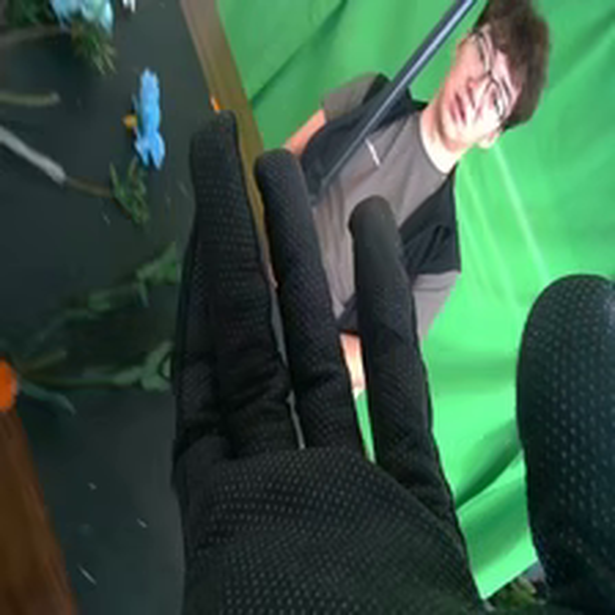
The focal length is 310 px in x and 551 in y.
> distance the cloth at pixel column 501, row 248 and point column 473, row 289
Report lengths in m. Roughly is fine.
0.14 metres.
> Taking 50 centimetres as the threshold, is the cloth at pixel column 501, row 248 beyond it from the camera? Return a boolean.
True
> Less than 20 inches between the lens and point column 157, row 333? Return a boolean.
True
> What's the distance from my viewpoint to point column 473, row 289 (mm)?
1308 millimetres.
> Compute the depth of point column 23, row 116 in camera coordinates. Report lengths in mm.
183 millimetres.
